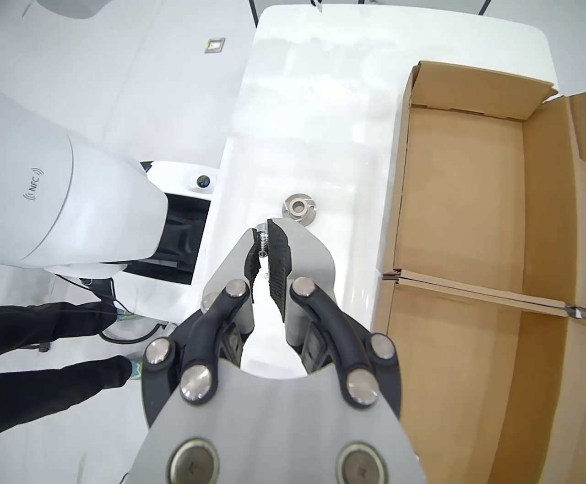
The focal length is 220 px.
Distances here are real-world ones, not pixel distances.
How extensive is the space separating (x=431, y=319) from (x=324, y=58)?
1.612 ft

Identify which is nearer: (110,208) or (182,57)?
(110,208)

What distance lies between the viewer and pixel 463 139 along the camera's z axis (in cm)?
34.3

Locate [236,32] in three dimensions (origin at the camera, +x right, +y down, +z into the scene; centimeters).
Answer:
(-30.2, -129.1, 137.2)

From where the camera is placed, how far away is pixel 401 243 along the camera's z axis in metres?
0.328

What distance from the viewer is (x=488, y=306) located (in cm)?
29.6

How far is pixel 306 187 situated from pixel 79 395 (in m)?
1.079

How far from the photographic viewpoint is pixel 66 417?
1107 millimetres

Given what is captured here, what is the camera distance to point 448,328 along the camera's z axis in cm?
29.9

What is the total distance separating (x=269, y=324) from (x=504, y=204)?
0.407 meters

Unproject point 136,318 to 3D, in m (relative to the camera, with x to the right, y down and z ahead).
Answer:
(-0.724, 0.422, 1.075)

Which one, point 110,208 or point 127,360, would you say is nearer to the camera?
point 110,208

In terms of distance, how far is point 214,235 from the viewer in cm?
37.8

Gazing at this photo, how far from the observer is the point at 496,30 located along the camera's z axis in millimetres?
373

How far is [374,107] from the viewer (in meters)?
0.380

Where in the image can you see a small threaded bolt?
[262,243]

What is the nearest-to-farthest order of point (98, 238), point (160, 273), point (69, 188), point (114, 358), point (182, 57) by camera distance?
point (69, 188) < point (98, 238) < point (160, 273) < point (114, 358) < point (182, 57)

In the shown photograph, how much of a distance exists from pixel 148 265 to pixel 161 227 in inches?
16.44
